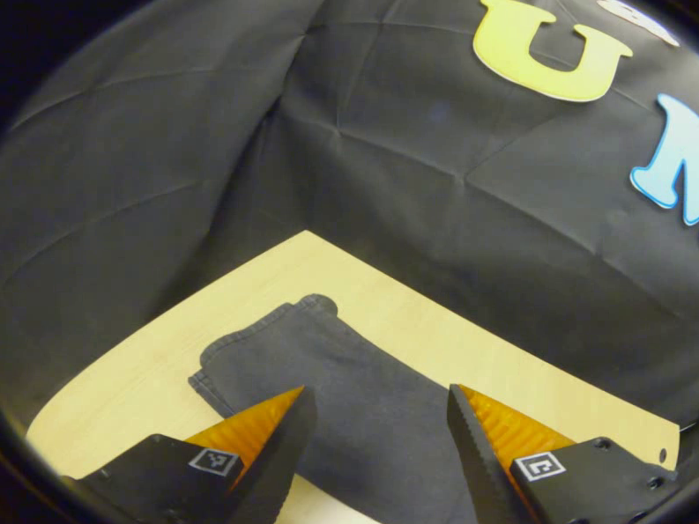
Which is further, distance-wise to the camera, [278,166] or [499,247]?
[278,166]

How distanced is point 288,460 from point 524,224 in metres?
0.635

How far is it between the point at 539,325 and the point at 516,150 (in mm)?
493

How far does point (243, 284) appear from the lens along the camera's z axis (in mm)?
467

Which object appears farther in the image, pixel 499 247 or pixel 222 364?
pixel 499 247

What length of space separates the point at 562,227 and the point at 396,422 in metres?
0.539

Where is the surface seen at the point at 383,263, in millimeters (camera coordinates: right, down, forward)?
(106, 6, 864)

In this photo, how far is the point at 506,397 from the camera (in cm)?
35.7

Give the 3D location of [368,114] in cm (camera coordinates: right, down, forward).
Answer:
(3.9, -46.5, 67.9)

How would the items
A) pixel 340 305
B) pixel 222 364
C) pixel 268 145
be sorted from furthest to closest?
pixel 268 145, pixel 340 305, pixel 222 364

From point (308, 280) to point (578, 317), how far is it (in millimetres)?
636

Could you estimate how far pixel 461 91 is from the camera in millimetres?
492

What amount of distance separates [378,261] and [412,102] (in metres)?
0.537

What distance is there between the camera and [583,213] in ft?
1.413

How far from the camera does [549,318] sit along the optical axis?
56.3 centimetres

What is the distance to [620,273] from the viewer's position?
40.3 cm

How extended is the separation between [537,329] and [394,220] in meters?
0.523

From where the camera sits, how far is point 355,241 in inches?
35.93

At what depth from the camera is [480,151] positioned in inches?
21.11

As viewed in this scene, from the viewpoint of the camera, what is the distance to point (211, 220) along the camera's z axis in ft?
3.573

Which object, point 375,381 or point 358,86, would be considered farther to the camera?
point 358,86

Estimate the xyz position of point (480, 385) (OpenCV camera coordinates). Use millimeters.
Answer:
(206, 224, 375)

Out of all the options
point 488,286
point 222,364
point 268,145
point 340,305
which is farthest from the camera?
point 268,145
